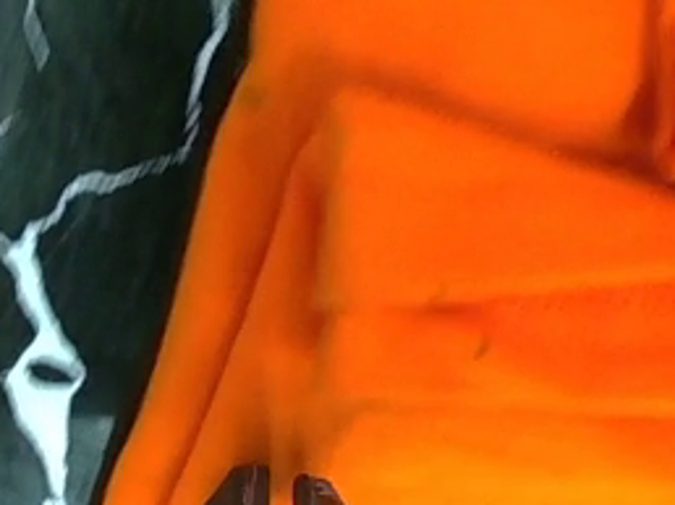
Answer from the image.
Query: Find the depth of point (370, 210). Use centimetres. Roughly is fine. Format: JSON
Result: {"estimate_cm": 14}
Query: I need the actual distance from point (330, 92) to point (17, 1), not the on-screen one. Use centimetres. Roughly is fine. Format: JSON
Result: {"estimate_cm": 4}
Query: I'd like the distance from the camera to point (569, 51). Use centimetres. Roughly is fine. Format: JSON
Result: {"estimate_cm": 14}
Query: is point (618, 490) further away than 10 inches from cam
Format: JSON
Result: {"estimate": false}
